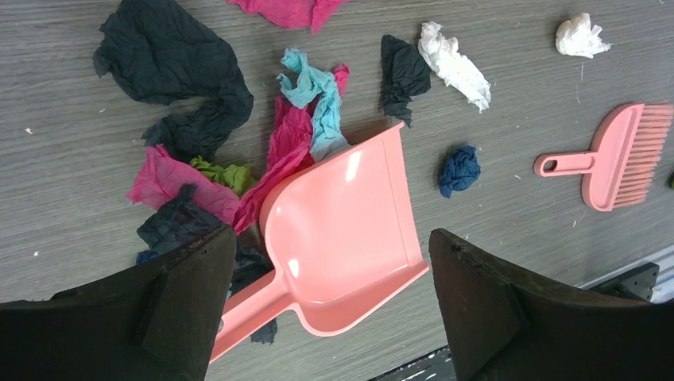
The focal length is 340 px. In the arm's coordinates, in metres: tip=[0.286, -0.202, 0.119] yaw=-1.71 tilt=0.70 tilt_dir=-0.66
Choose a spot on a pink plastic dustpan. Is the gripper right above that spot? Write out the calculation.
Pink plastic dustpan: at (342, 230)
Where the gripper would land: (289, 193)
Gap right in the image ≈ 0.051 m
Gap up in the image ≈ -0.046 m
Image right, in the arm's axes = (cos(yaw), sin(yaw)) = (cos(-1.71), sin(-1.71)) = (-0.139, -0.990)
Image up, in the arm's axes = (-sin(yaw), cos(yaw)) = (0.990, -0.139)
Move = gap right * image right + gap up * image up = 0.051 * (-0.139, -0.990) + (-0.046) * (0.990, -0.139) = (-0.053, -0.044) m
New position = tip + move = (0.286, -0.202) + (-0.053, -0.044) = (0.233, -0.246) m
Length of the move = sqrt((-0.053)^2 + (-0.044)^2) = 0.069 m
Lined up (within 0.02 m)? 0.069 >= 0.02, so no
